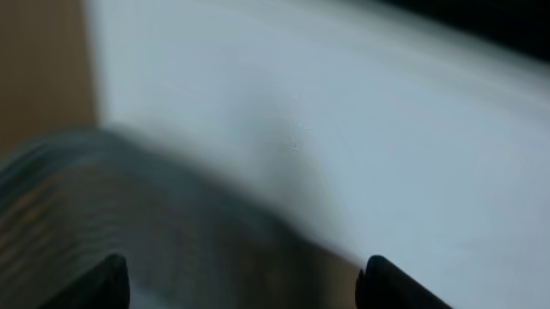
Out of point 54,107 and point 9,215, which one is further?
point 54,107

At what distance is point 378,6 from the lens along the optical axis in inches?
15.79

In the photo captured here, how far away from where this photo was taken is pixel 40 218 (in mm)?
366

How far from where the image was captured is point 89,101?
62.6 cm

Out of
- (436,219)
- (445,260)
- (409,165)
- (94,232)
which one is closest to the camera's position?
(94,232)

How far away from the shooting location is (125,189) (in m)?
0.397

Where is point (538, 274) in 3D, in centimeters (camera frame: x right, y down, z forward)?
(32.9, 15.0, 52.2)

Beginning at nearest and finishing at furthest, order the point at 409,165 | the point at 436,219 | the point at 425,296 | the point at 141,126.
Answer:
1. the point at 425,296
2. the point at 409,165
3. the point at 436,219
4. the point at 141,126

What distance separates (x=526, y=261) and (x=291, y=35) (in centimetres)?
40.4

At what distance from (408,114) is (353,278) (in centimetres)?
30.1

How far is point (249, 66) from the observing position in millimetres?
508

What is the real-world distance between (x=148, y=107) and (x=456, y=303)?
1.886 ft

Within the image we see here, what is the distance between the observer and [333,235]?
64.3cm

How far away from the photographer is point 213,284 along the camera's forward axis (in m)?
0.441

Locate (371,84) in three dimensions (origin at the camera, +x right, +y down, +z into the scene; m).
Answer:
(0.108, -0.080, 0.452)

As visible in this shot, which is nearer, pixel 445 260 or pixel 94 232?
pixel 94 232

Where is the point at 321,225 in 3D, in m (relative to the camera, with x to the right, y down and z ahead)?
(0.073, 0.113, 0.640)

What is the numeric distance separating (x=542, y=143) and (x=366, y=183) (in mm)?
202

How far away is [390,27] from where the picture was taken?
40.6cm

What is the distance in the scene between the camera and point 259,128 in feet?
1.862

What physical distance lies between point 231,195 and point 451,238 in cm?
33.7

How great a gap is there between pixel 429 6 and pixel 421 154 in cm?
17.2

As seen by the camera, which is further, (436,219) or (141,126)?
(141,126)
